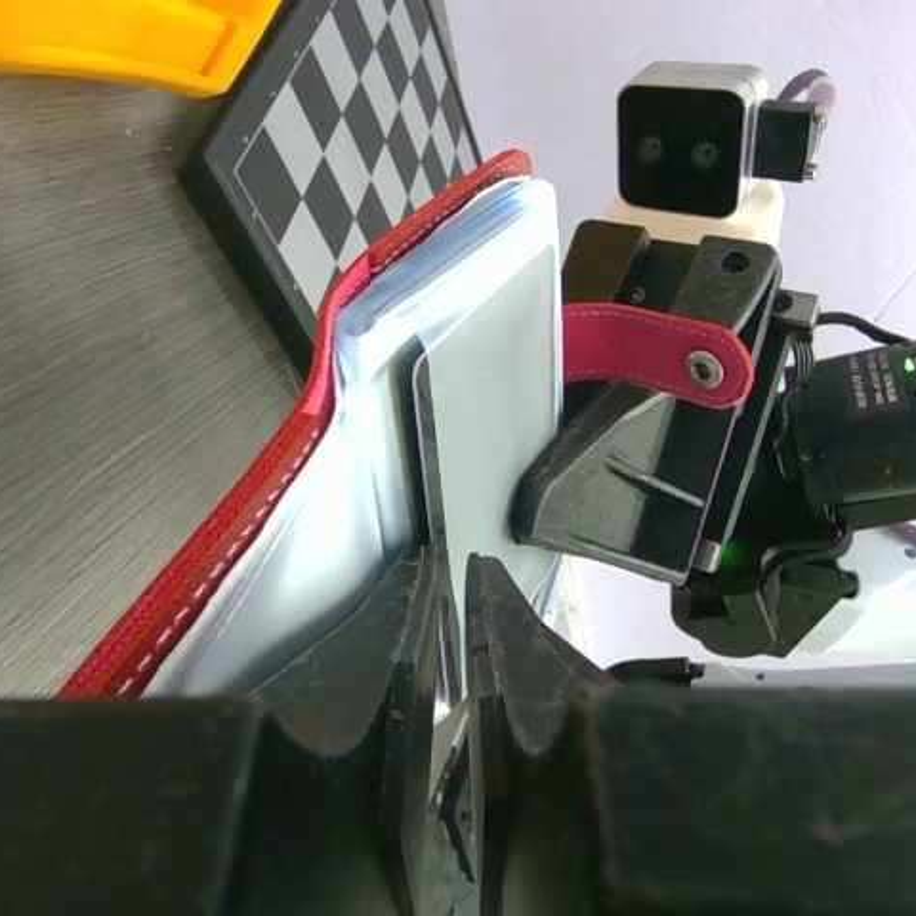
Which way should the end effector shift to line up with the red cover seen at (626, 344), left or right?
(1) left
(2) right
(2) right

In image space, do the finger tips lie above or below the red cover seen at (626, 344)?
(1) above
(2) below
(2) below

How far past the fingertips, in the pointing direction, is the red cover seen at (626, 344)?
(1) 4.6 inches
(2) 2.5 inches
(2) 2.5 inches

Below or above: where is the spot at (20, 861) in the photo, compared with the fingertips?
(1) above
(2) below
(2) below

